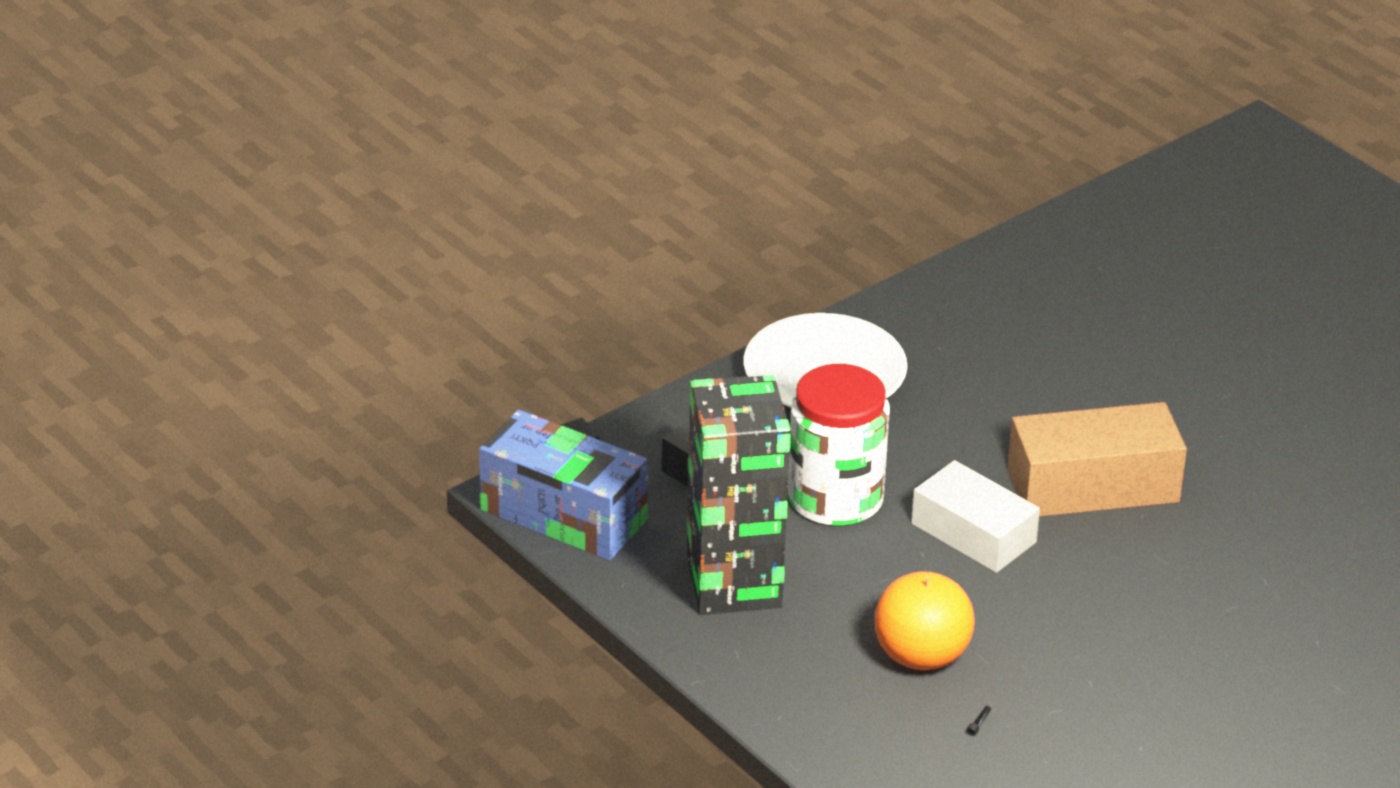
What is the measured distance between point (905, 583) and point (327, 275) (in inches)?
70.18

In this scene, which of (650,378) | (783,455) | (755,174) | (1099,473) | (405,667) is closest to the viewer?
(783,455)

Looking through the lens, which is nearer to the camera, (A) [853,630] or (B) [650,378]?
(A) [853,630]

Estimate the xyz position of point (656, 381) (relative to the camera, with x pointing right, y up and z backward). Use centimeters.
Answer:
(-5.4, 1.6, -431.6)

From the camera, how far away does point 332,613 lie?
3.966 m

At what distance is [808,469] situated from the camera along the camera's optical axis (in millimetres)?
2984

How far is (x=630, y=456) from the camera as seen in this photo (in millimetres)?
2977

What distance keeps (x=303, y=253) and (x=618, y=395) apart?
19.96 inches

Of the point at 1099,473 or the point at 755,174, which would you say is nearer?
the point at 1099,473

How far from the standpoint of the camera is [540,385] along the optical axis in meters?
4.306

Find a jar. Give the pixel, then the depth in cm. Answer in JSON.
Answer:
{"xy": [838, 444], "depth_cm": 295.4}

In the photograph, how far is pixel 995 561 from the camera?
2.965 metres

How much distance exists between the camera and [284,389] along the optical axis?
429.1cm

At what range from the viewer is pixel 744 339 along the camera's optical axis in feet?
14.394

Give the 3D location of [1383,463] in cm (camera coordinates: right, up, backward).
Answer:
(61.1, -6.2, -309.8)

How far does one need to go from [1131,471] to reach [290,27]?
223.5cm

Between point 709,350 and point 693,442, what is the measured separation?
59.03 inches

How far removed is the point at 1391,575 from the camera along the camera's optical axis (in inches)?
117.25
